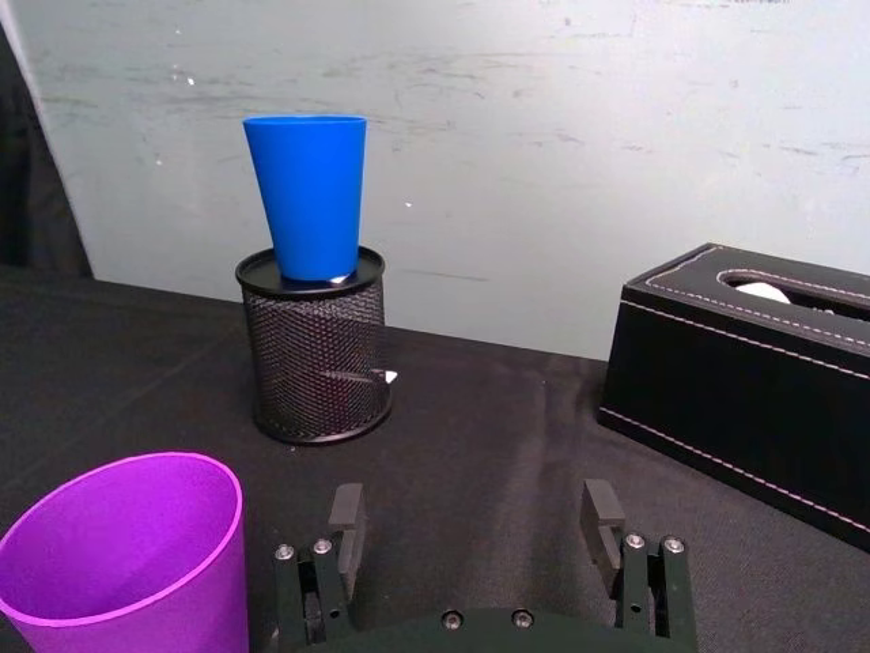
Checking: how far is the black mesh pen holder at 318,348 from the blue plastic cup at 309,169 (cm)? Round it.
9
